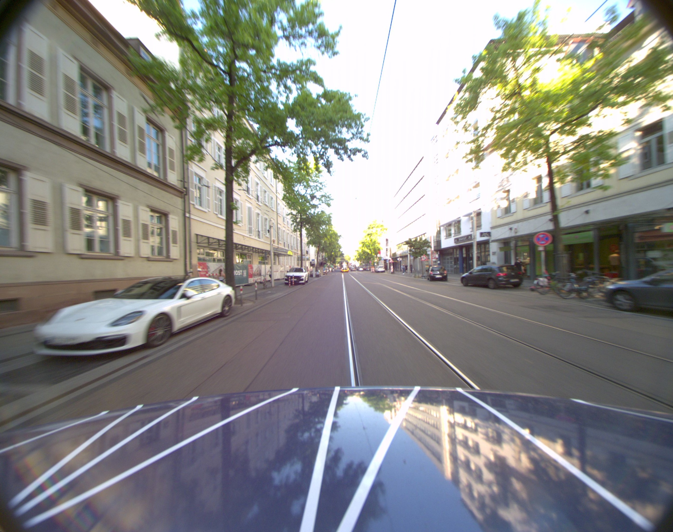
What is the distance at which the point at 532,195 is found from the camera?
16.9 m

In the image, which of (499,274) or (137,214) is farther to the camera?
(499,274)

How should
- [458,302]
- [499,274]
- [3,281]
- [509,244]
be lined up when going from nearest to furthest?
[3,281], [458,302], [499,274], [509,244]

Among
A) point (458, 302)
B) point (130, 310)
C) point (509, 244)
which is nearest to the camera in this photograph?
point (130, 310)

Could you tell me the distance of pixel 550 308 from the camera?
8.28 metres

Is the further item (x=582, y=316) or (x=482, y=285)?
(x=482, y=285)

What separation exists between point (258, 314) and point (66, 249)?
6.62 m

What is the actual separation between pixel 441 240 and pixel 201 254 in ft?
97.7

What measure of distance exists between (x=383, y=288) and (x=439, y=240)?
21058 mm

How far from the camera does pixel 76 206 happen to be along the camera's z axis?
825 cm

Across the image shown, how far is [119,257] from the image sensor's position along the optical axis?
9.80 meters

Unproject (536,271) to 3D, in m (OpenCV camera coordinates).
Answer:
(14.21, 0.21, 16.93)

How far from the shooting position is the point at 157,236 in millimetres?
12636

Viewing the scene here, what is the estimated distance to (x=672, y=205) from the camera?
9.70 m

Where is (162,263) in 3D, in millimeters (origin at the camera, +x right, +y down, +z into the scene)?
(-9005, -282, 12138)

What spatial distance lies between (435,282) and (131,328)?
72.8 feet

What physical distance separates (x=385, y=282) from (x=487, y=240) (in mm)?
10308

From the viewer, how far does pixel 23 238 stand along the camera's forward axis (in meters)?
6.89

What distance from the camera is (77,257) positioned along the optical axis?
325 inches

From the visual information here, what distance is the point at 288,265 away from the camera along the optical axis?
40.5m

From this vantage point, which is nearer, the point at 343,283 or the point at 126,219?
the point at 126,219

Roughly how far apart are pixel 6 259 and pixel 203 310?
216 inches

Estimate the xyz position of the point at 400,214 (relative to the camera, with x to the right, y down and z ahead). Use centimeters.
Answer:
(1430, -1228, 5414)
